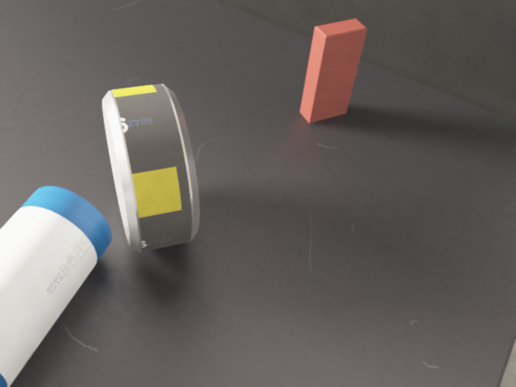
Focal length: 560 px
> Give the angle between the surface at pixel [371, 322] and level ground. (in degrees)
0
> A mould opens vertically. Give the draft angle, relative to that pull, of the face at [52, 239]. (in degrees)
62
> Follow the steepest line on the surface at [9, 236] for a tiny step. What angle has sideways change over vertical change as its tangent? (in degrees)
72
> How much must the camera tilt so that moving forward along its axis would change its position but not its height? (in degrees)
47
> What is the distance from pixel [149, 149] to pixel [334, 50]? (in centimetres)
16
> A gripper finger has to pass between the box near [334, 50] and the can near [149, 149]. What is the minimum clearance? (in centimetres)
11
